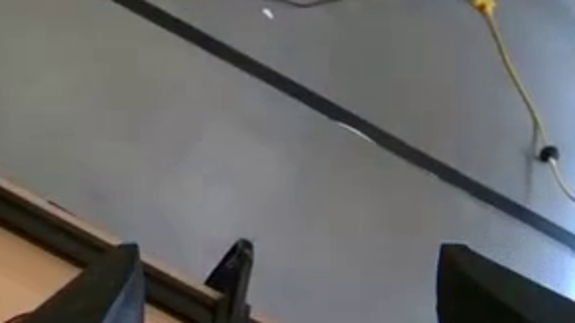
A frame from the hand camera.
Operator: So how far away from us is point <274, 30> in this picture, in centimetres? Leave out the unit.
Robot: 211
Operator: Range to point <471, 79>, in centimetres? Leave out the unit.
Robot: 247
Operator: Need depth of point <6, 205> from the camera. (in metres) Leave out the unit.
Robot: 0.45
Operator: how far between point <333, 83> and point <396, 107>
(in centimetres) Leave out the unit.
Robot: 24
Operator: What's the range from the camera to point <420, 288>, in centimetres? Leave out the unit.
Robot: 175
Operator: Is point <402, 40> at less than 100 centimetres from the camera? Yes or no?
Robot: no
